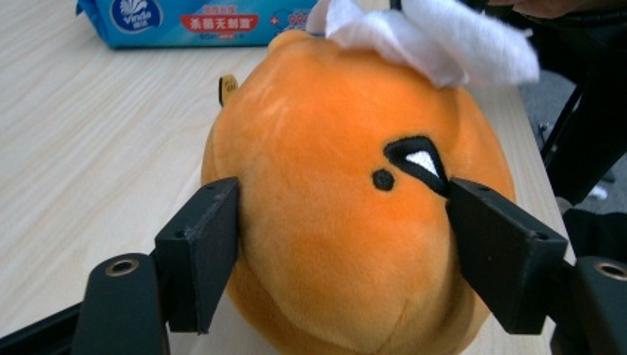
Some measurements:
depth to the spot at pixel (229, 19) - 0.260 m.
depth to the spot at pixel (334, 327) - 0.069 m.
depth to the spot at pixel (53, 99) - 0.220 m.
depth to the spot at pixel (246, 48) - 0.284 m.
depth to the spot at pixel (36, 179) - 0.179 m.
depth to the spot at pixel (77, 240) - 0.159 m.
